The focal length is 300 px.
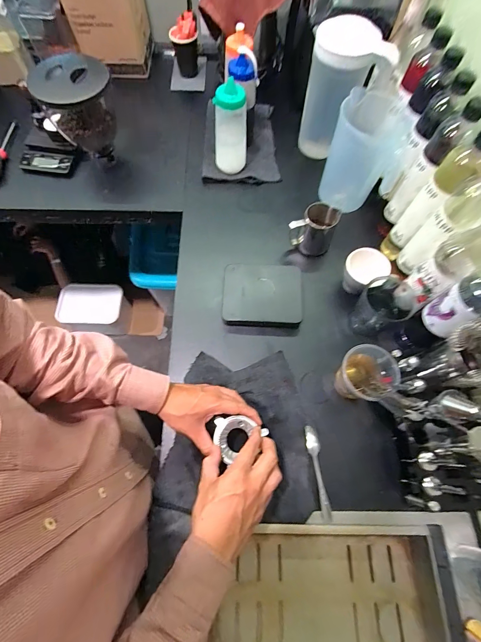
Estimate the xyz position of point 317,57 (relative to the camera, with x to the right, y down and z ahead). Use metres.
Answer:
(0.158, -0.540, 0.607)

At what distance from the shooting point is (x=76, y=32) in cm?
79.8

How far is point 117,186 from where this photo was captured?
29.20 inches

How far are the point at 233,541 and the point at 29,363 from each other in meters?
0.32

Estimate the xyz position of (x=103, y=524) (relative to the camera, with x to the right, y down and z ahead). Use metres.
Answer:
(-0.147, 0.217, 0.316)

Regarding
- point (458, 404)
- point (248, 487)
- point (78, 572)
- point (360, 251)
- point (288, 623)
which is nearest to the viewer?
point (78, 572)

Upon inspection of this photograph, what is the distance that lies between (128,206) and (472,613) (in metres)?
0.96

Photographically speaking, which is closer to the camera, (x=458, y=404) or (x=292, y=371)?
(x=458, y=404)

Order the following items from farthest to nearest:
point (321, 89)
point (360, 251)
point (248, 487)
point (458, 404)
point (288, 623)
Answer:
1. point (321, 89)
2. point (360, 251)
3. point (288, 623)
4. point (458, 404)
5. point (248, 487)

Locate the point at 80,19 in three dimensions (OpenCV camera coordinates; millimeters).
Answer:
(-421, -793, 780)

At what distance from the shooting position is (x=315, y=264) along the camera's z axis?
674mm

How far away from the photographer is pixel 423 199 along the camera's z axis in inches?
20.88

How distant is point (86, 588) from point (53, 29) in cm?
121.1

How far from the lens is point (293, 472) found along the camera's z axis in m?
0.49

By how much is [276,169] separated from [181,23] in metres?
0.50

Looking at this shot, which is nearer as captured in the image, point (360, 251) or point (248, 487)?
point (248, 487)

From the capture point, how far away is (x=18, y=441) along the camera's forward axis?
227mm

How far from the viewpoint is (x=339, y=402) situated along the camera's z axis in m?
0.55

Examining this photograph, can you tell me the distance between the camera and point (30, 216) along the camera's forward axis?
0.73m

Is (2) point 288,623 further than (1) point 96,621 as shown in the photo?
Yes

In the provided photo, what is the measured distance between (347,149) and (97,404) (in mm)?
682

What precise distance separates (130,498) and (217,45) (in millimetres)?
1179

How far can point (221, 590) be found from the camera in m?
0.32
